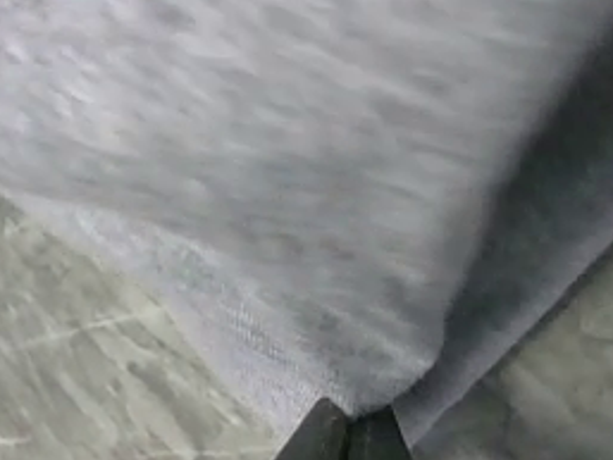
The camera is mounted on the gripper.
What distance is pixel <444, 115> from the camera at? 12.3 cm
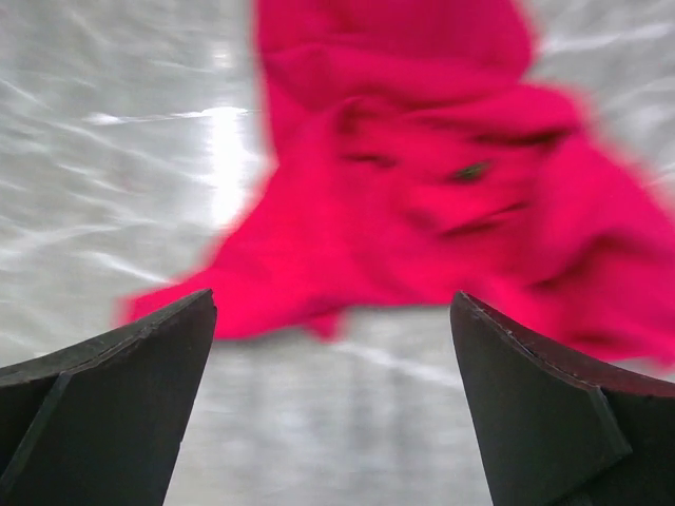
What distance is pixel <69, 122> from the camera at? 30.3 cm
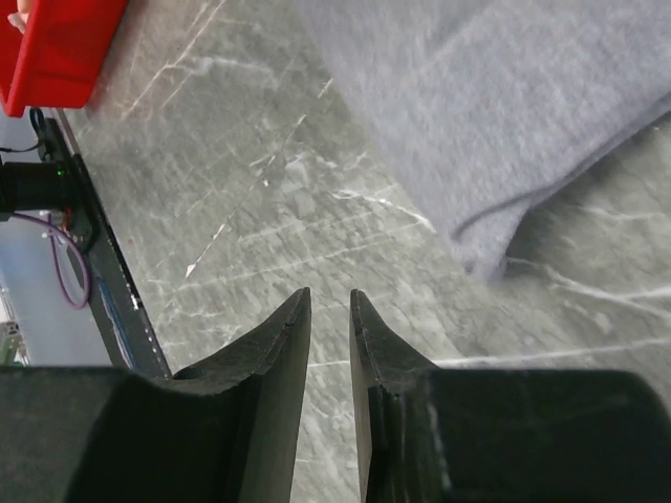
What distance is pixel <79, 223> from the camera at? 53.3 cm
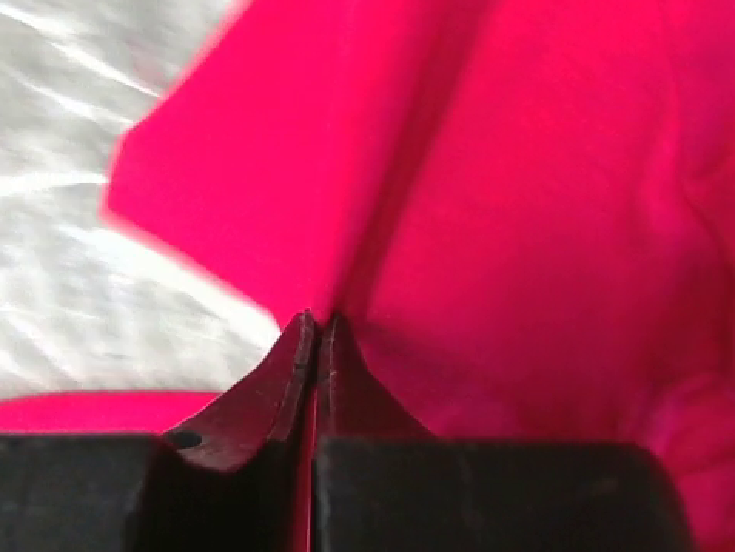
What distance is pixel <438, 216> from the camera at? 13.5 cm
